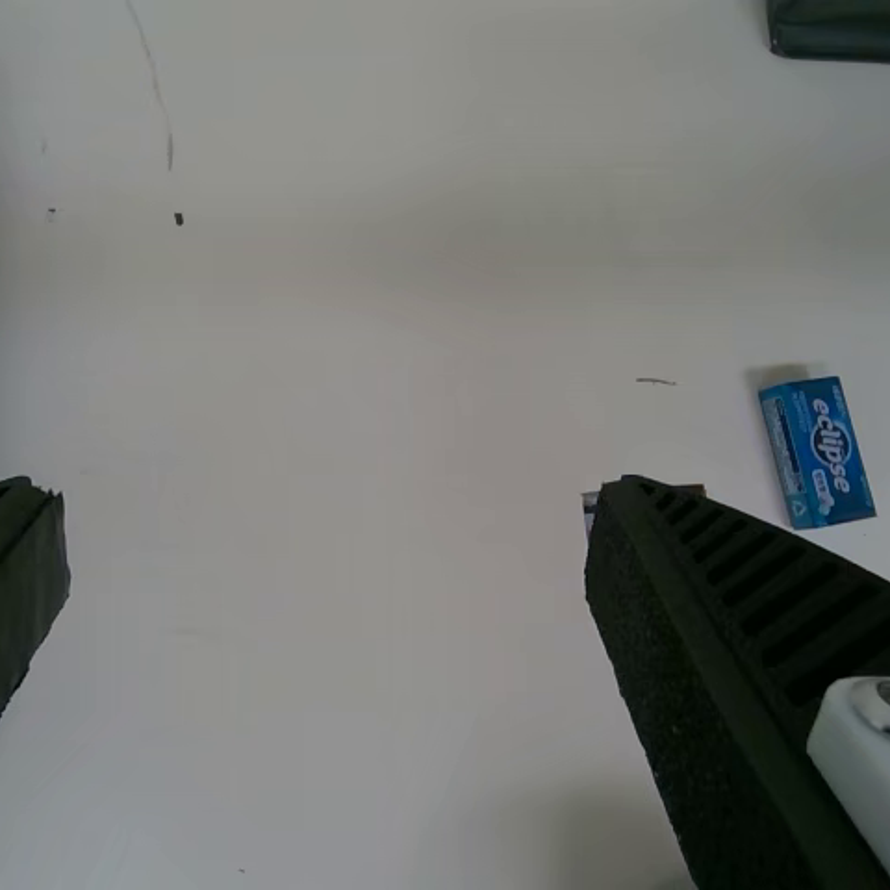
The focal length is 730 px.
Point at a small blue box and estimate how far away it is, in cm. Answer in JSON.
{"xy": [811, 431], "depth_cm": 37.1}
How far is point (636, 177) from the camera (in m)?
0.403
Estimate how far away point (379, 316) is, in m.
0.360
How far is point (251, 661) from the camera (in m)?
0.322
